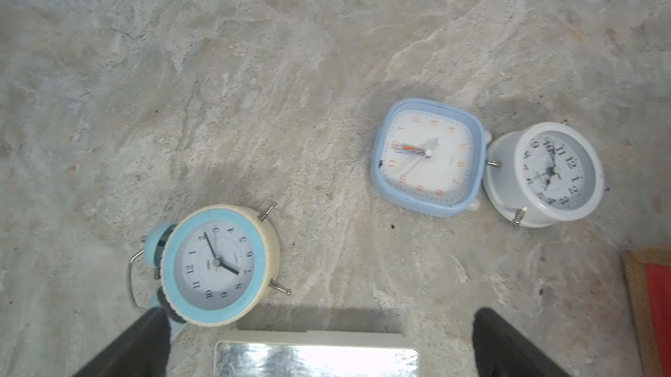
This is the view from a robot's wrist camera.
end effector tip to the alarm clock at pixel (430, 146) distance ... 20.7 centimeters
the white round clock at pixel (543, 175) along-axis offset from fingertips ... 16.6 centimeters
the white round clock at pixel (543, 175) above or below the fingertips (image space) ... above
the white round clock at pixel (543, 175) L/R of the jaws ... right
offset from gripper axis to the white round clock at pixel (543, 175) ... right 18.7 centimeters and down 5.6 centimeters
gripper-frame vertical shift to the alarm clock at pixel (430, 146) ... down 3.8 centimeters
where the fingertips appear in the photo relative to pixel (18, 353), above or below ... above
